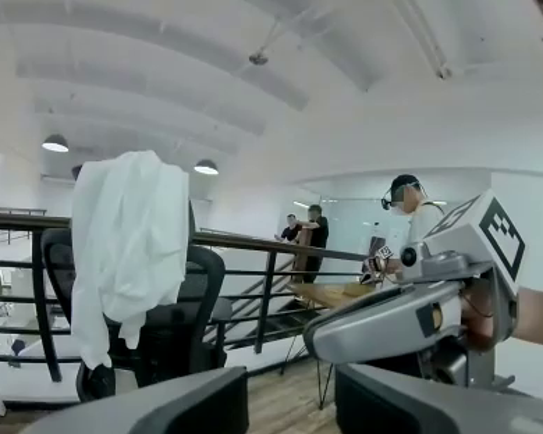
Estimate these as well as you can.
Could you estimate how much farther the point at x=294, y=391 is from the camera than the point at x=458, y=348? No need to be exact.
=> 42 in
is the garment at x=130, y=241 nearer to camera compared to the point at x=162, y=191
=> yep
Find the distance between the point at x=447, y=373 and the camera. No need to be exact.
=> 4 in
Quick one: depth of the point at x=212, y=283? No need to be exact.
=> 19 in
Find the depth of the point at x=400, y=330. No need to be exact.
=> 4 in
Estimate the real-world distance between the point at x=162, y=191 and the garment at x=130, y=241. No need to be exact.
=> 4 in
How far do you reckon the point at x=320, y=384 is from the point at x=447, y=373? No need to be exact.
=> 64 in
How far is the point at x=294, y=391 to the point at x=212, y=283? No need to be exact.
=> 51 in
